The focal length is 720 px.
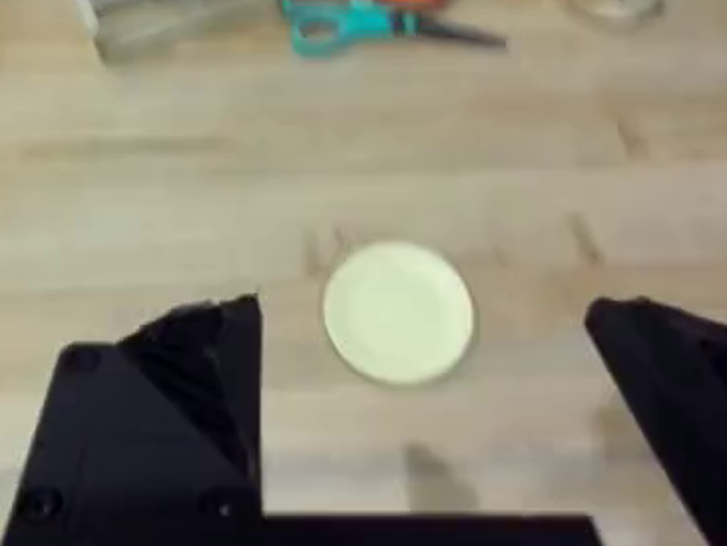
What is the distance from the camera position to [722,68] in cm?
70.9

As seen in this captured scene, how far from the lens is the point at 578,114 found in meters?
0.671

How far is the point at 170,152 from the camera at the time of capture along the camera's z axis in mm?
606

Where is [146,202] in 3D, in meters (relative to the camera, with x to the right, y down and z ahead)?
(-0.181, -0.059, 0.586)

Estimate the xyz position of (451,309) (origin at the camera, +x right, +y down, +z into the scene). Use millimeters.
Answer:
(67, 29, 582)

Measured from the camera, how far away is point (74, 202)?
0.577 m

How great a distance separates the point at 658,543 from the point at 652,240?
9.25 inches

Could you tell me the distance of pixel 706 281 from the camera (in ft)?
2.051

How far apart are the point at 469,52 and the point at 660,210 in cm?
21.4

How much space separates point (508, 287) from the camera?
60.1 centimetres

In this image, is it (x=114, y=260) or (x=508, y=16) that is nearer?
(x=114, y=260)

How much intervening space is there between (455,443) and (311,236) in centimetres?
19.4

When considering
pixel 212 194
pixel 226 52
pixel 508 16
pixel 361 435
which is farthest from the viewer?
pixel 508 16

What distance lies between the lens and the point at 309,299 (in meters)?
0.574

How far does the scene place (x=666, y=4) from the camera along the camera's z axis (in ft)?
2.398

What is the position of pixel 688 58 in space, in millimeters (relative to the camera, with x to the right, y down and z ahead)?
(293, -196, 709)

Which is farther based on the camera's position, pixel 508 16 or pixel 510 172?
pixel 508 16

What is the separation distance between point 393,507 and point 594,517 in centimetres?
14.3

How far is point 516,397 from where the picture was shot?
0.569 metres

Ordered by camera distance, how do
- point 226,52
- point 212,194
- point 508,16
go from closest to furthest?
point 212,194 → point 226,52 → point 508,16

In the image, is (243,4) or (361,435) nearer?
(361,435)

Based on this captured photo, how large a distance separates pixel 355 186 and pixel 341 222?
0.119ft

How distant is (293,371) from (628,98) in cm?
39.1
